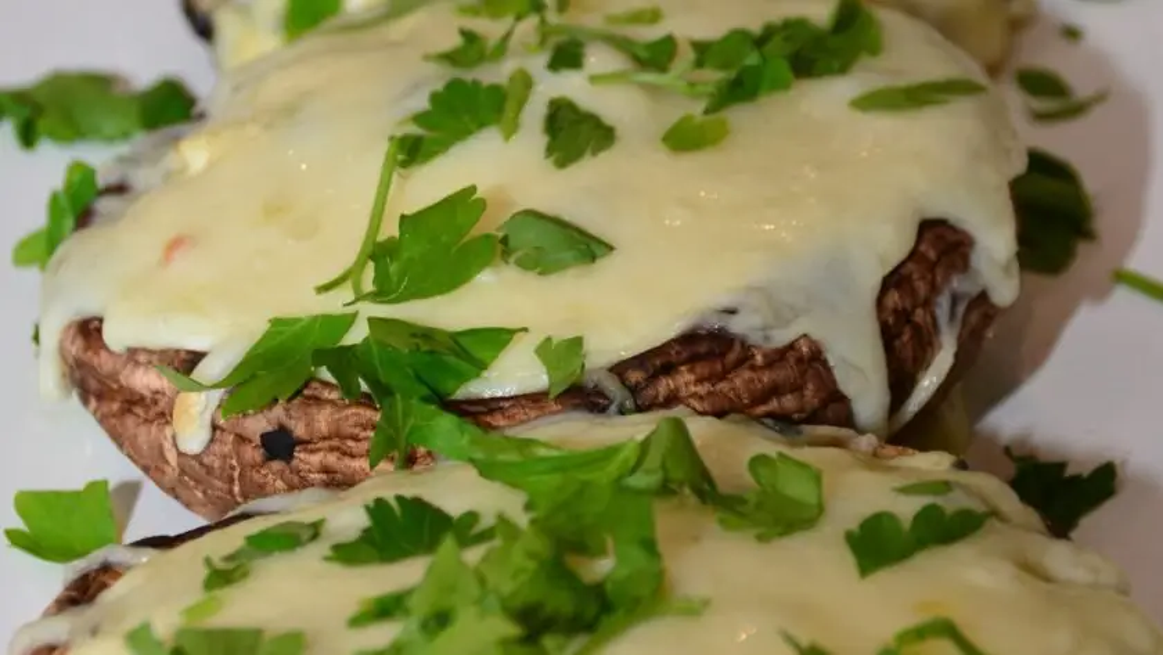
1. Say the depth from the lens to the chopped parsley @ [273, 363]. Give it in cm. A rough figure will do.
about 22 centimeters
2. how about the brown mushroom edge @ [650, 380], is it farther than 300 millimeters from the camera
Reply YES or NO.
NO
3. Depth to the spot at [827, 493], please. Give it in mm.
about 196 millimeters
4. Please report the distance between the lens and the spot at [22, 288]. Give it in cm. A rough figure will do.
about 26 centimeters
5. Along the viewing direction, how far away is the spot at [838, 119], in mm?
about 227 millimeters
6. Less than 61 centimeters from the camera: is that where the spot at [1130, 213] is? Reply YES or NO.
YES
